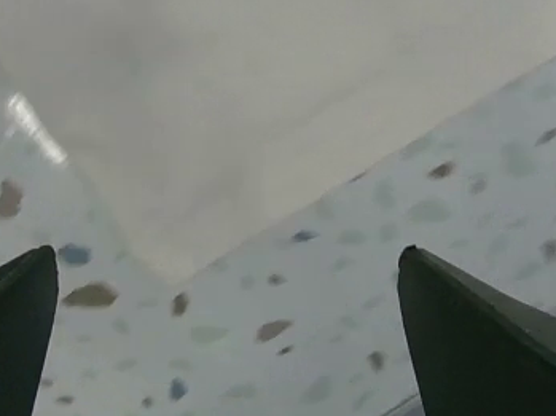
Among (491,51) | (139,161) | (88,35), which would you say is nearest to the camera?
(88,35)

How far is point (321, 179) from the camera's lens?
0.32 meters

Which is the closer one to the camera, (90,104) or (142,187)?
(90,104)

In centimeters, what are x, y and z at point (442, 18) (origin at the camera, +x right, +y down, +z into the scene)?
(7.7, -9.0, 30.0)

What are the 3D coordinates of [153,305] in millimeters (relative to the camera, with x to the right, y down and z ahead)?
(-65, 51, 325)

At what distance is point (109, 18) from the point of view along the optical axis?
25.6 cm

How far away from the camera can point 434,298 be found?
0.419ft

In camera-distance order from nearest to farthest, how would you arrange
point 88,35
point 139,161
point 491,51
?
point 88,35, point 139,161, point 491,51

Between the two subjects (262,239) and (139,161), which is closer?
(139,161)

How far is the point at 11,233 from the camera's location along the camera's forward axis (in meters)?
0.28

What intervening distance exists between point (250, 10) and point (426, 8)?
0.09 metres

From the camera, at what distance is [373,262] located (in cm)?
35.3

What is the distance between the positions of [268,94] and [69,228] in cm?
11.4

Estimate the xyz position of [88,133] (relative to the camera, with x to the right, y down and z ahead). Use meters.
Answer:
(-0.085, -0.034, 0.275)

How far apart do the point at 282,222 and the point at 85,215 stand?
0.10 metres

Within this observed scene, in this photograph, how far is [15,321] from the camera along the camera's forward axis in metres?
0.12

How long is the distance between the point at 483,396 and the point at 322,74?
213 millimetres

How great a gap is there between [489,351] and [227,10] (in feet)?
0.68

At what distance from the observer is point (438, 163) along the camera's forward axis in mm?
337

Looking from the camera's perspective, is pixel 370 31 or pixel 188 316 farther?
pixel 188 316

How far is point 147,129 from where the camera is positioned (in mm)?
282

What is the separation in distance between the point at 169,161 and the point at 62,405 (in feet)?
0.50

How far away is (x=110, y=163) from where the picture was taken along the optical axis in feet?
0.93
